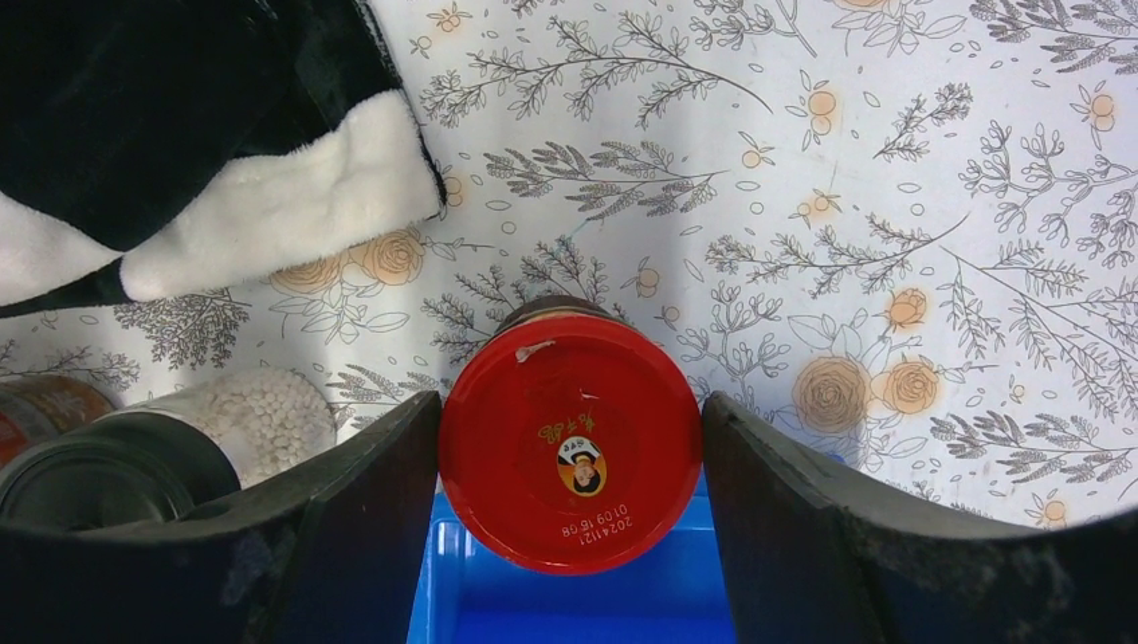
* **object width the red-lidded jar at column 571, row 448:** 6.4 centimeters
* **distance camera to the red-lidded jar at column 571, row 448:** 13.9 centimeters
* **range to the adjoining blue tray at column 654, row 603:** 28.8 centimeters
